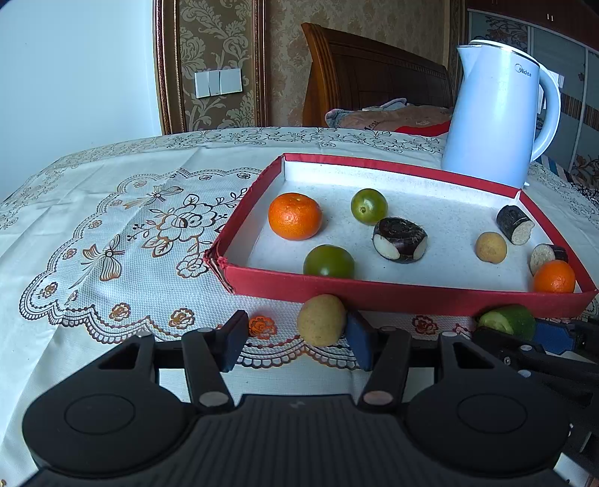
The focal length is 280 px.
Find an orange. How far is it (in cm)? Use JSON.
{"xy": [294, 215], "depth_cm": 21.3}
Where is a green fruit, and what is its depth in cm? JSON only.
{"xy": [329, 261], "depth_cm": 17.0}
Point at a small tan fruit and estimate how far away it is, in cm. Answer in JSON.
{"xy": [321, 318], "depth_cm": 13.7}
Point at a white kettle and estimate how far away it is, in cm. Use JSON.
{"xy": [491, 142], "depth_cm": 29.8}
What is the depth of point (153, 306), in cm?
17.3
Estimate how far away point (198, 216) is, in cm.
26.7
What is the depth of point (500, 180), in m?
0.315
